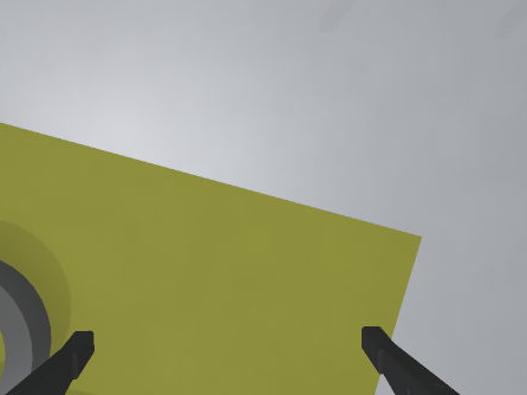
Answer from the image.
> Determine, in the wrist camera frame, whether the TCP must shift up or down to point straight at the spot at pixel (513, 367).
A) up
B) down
B) down
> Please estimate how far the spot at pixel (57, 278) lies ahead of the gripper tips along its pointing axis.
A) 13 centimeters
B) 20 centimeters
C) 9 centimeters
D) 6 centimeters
A) 13 centimeters
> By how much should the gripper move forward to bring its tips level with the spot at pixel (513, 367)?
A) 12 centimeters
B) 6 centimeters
A) 12 centimeters
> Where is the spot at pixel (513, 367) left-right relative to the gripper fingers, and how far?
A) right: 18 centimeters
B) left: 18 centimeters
A) right: 18 centimeters
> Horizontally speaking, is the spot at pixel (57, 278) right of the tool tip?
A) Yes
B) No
B) No
